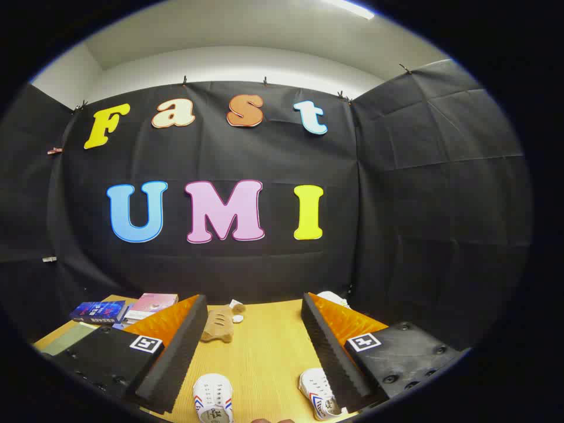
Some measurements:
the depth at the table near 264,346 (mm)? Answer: About 445 mm from the camera.
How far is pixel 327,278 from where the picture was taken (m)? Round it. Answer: I'd say 0.97 m.
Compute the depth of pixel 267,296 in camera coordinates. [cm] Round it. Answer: The camera is 86 cm from pixel 267,296.
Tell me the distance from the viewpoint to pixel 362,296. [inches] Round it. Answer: The depth is 38 in.
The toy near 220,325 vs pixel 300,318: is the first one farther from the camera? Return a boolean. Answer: false
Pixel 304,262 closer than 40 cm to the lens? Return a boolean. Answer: false
